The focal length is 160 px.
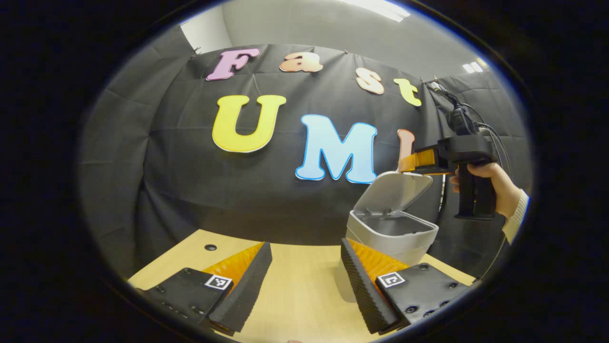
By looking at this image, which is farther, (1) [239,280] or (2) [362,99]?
(2) [362,99]

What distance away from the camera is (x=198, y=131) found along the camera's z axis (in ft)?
2.024

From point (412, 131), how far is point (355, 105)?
1.459 feet

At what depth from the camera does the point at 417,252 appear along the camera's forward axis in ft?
0.793

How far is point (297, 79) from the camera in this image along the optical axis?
0.699 metres

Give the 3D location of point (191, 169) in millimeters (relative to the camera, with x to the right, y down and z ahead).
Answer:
(-563, -34, 615)

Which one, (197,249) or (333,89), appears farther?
(333,89)

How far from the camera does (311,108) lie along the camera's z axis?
70.0cm

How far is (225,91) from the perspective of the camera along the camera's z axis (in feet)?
2.121

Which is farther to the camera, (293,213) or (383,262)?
(293,213)

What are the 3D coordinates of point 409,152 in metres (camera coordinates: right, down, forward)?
(0.667, -0.164, 0.779)

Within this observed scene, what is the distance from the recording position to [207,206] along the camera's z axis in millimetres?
631

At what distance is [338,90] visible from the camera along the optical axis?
723 millimetres

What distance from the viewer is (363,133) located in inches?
27.58

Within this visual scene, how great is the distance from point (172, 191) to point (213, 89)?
688 millimetres

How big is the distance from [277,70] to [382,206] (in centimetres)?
93.8

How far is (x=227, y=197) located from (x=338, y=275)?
589 millimetres

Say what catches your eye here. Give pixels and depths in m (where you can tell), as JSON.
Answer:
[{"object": "wooden table", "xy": [295, 286], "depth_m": 0.370}, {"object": "grey desktop bin", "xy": [391, 237], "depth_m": 0.238}, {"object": "cable", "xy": [490, 132]}]
